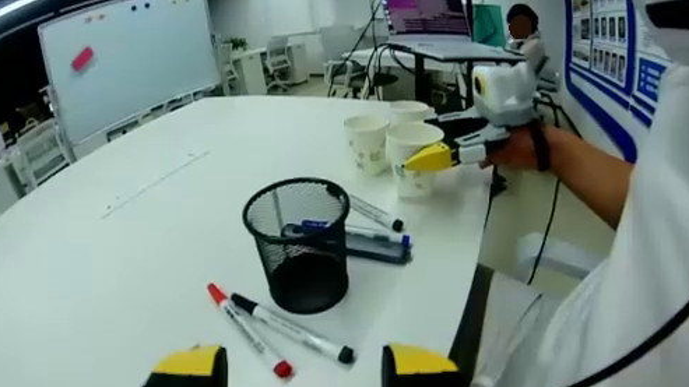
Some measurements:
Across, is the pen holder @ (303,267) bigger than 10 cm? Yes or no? no
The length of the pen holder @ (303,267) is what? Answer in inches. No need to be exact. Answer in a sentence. The physical length of the pen holder @ (303,267) comes to roughly 5 in.
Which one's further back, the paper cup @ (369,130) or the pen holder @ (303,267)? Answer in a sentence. Of the paper cup @ (369,130) and the pen holder @ (303,267), the one sitting further away is the paper cup.
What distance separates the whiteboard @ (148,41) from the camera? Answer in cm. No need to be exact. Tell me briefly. Measured from the camera, the whiteboard @ (148,41) is 112 cm away.
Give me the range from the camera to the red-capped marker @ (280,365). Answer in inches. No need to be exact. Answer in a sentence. Along the camera's viewing axis, the red-capped marker @ (280,365) is 8 in out.
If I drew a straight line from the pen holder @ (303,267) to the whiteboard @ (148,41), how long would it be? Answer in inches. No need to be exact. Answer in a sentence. The distance separating the pen holder @ (303,267) and the whiteboard @ (148,41) is roughly 57 in.
